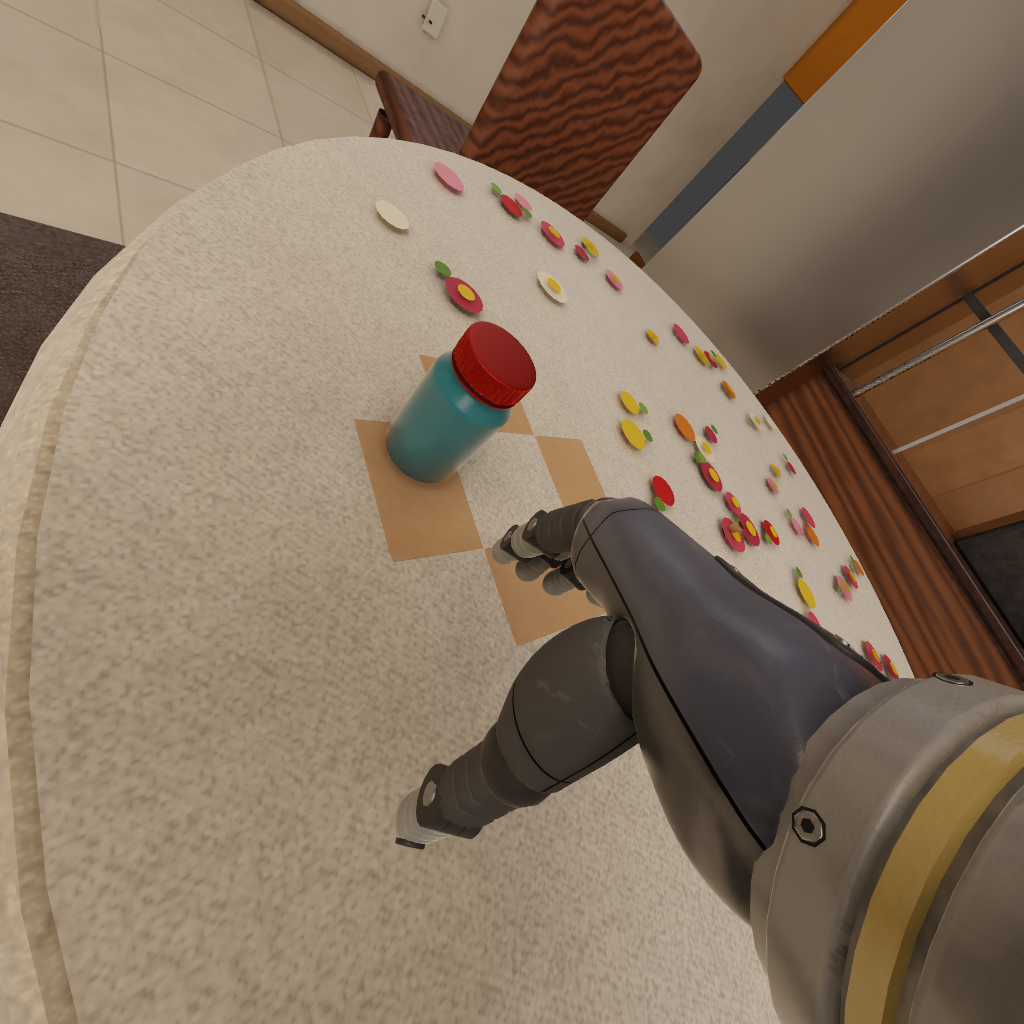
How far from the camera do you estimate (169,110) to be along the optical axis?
136.9 centimetres

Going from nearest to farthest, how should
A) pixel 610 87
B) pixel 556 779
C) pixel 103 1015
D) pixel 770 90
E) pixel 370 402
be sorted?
1. pixel 556 779
2. pixel 103 1015
3. pixel 370 402
4. pixel 610 87
5. pixel 770 90

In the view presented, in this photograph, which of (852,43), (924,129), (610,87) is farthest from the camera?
(852,43)

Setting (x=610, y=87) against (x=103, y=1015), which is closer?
(x=103, y=1015)

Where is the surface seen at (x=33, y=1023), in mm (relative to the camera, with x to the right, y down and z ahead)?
(-192, 205, 171)

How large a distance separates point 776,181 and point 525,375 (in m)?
2.31

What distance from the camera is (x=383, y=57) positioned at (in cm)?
228.1

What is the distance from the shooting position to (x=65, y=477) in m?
0.23

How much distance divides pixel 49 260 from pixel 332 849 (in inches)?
55.08

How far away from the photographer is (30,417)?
255mm

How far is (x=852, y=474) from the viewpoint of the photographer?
75.31 inches

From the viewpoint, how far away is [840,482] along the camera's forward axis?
1946 millimetres

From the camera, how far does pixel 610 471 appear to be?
1.911 feet

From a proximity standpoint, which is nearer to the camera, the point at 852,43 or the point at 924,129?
the point at 924,129

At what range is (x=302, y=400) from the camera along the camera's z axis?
339 millimetres

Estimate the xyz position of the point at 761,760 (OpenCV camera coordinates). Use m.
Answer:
(0.036, 0.036, 0.062)

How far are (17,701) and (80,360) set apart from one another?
20.7cm

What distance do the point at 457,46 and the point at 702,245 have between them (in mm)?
1779

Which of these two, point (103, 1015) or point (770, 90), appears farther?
point (770, 90)

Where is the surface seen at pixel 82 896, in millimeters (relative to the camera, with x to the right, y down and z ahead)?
(-177, 158, 176)

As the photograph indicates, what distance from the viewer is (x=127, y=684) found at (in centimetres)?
21.0

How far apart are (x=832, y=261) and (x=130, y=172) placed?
240.3 cm

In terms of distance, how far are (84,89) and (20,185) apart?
0.49 metres
